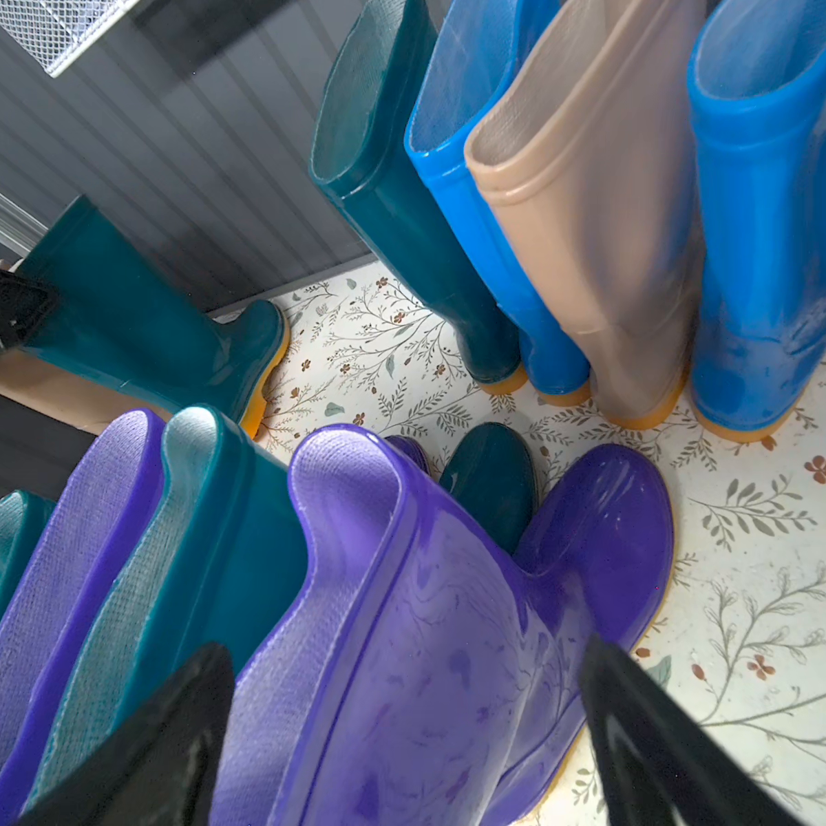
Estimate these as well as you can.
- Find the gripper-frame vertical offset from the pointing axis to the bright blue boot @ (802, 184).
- Move 8.1 centimeters up.
